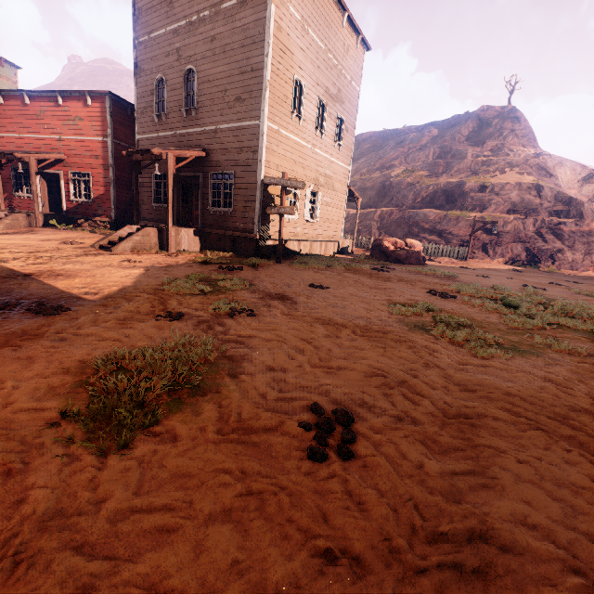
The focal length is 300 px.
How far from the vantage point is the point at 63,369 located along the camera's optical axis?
2842mm

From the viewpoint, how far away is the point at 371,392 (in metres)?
2.97

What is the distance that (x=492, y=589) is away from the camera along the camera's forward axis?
1.38 metres

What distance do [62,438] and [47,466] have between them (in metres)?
0.19

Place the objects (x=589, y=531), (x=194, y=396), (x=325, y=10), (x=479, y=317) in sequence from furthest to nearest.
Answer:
(x=325, y=10) → (x=479, y=317) → (x=194, y=396) → (x=589, y=531)

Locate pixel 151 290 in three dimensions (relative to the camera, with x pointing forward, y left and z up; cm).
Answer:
(609, 298, 14)

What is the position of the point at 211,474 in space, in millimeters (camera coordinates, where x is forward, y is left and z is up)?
(1836, 531, -1099)

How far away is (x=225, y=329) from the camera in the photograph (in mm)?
4320

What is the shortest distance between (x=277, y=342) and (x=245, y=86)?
1091cm

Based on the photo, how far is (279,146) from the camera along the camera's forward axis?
1162 centimetres

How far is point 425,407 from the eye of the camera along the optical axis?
276 centimetres

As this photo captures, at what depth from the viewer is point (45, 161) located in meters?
16.3

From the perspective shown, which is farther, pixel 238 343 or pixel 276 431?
pixel 238 343

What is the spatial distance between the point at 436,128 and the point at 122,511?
59.2 metres

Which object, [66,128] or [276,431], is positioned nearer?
[276,431]

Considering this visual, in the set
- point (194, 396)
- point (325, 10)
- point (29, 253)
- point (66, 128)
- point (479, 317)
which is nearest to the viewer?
point (194, 396)

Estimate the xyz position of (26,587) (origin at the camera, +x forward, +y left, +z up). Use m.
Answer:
(1.21, 1.10, -1.18)

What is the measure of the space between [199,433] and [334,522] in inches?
43.6

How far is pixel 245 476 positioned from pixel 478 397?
2547 mm

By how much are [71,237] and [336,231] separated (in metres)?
12.9

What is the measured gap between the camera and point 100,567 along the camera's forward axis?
1.30 m

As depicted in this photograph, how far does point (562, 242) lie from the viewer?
22.0 metres

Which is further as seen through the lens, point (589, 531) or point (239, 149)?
point (239, 149)
